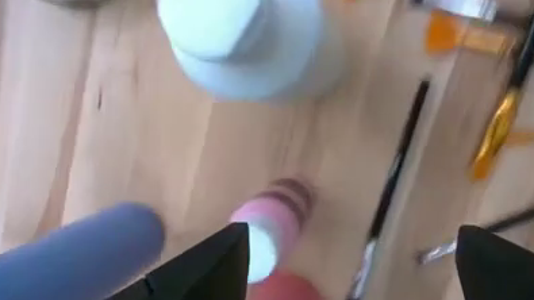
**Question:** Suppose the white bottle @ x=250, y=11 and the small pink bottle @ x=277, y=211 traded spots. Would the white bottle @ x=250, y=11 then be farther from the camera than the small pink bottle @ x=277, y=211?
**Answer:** Yes

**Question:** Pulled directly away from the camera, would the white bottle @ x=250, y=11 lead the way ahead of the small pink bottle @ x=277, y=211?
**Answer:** No

